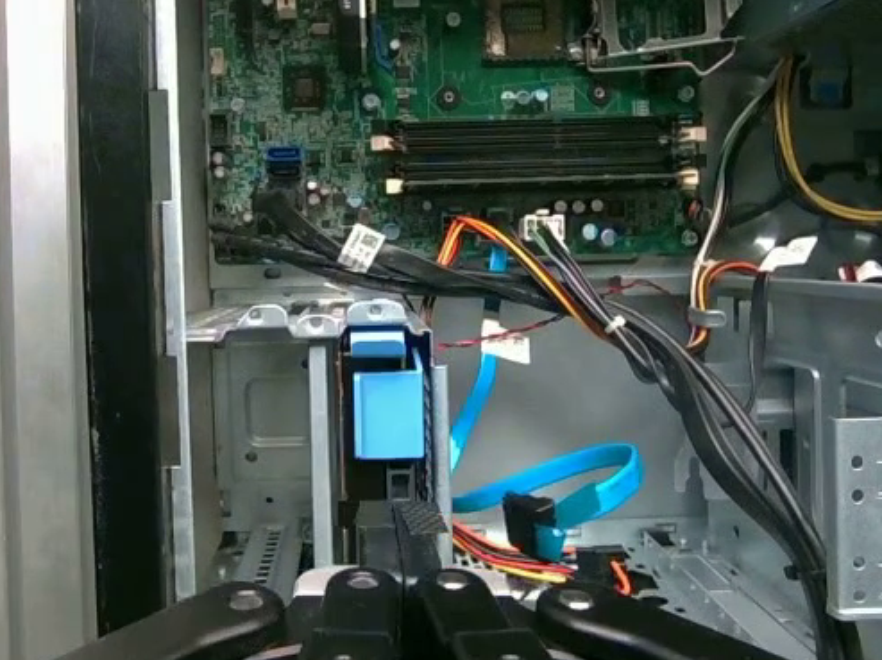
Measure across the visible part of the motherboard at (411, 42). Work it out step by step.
Real size ~ 24.8 cm
Edges: (208, 42), (732, 42)
Size in pixels = 732 - 208 = 524 px
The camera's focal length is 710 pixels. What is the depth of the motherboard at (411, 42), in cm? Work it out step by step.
Distance from the camera = focal length * real size / size in pixels = 710 * 24.8 / 524 = 33.6 cm
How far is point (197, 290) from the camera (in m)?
0.327
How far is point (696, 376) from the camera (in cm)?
28.4
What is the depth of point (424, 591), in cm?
11.2
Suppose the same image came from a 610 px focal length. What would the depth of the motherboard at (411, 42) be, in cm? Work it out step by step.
Distance from the camera = focal length * real size / size in pixels = 610 * 24.8 / 524 = 28.9 cm
